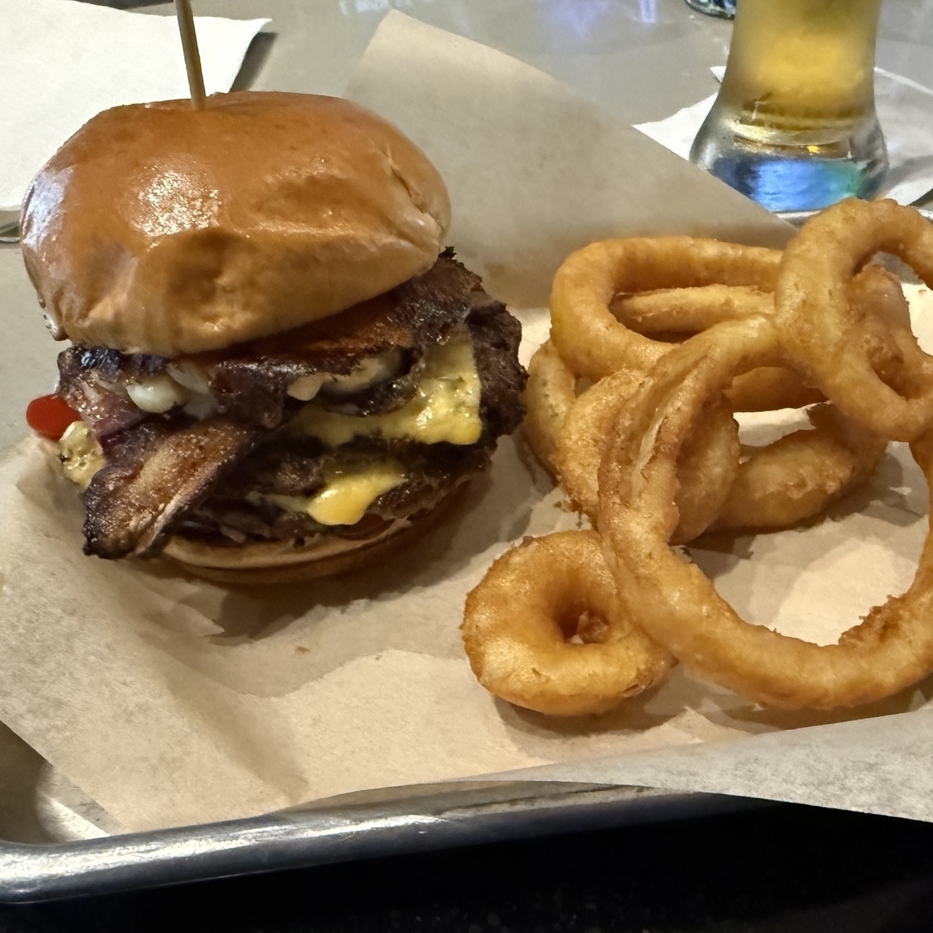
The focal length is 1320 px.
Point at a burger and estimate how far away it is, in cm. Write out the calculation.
Location: (260, 336)
Edges: (106, 110), (405, 541)
Apparent size = sqrt((405 - 106)^2 + (541 - 110)^2) = 525 px
Real size: about 12.9 cm
Depth = focal length * real size / apparent size = 1320 * 12.9 / 525 = 32.4 cm
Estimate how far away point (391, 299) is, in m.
0.341
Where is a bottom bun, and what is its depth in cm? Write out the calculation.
Location: (297, 558)
Edges: (166, 558), (442, 515)
Apparent size = sqrt((442 - 166)^2 + (558 - 515)^2) = 279 px
Real size: about 7.0 cm
Depth = focal length * real size / apparent size = 1320 * 7.0 / 279 = 33.1 cm
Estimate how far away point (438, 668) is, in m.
0.318
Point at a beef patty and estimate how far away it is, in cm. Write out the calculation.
Location: (260, 403)
Edges: (85, 488), (516, 352)
Apparent size = sqrt((516 - 85)^2 + (488 - 352)^2) = 452 px
Real size: about 11.1 cm
Depth = focal length * real size / apparent size = 1320 * 11.1 / 452 = 32.4 cm
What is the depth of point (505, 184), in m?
0.414
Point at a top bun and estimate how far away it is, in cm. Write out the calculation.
Location: (226, 222)
Edges: (21, 247), (444, 187)
Apparent size = sqrt((444 - 21)^2 + (247 - 187)^2) = 427 px
Real size: about 10.3 cm
Depth = focal length * real size / apparent size = 1320 * 10.3 / 427 = 31.8 cm
